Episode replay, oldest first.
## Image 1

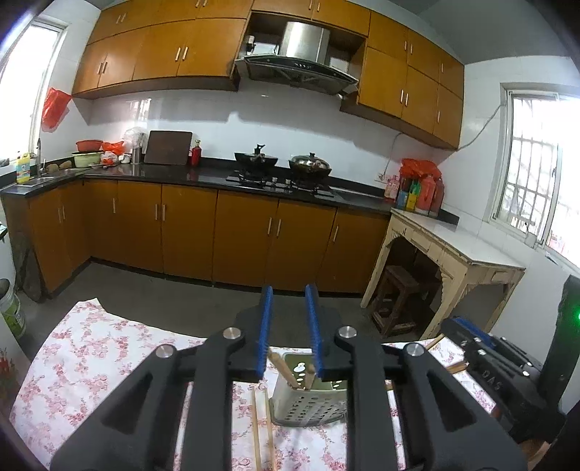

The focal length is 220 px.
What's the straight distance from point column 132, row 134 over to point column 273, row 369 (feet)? 6.9 ft
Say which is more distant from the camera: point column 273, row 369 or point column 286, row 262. Point column 286, row 262
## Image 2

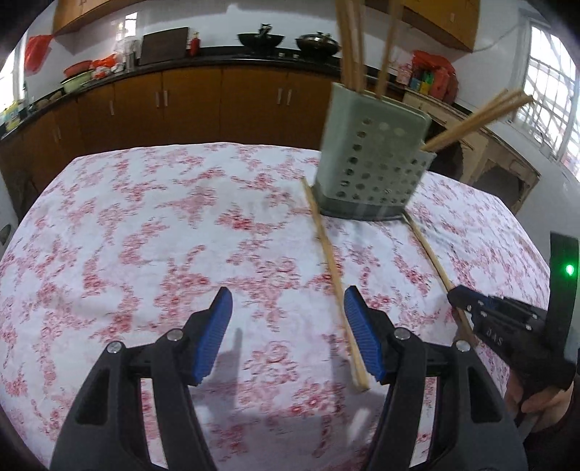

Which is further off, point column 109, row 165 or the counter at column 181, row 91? The counter at column 181, row 91
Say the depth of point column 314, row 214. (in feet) 0.8 ft
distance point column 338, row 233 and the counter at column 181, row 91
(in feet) 4.4 ft
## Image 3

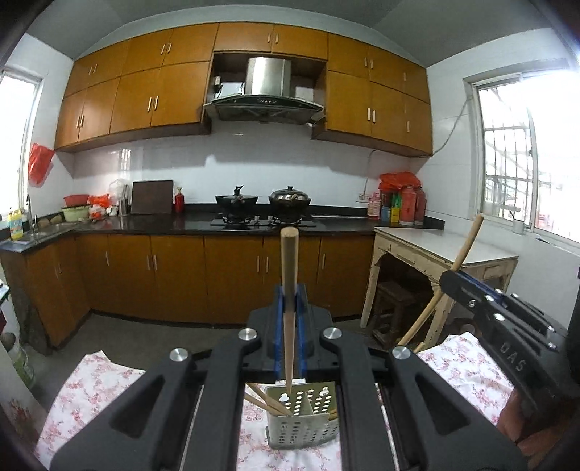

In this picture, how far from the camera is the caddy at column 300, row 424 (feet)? 0.8 ft
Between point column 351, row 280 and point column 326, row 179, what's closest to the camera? Point column 351, row 280
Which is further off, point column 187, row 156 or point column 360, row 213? Point column 360, row 213
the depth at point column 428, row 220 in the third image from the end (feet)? 4.4 ft
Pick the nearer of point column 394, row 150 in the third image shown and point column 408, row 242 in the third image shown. Point column 408, row 242 in the third image shown
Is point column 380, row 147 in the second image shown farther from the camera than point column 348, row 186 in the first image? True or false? False
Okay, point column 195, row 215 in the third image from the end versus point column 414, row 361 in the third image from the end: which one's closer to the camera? Point column 414, row 361 in the third image from the end
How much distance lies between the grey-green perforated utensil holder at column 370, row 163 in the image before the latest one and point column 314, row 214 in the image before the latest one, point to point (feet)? 0.3 ft
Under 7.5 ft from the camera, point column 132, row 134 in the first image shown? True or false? True
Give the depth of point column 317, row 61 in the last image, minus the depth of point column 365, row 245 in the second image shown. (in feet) 3.8 ft
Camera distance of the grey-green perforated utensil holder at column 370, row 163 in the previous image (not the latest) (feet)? 0.7 ft
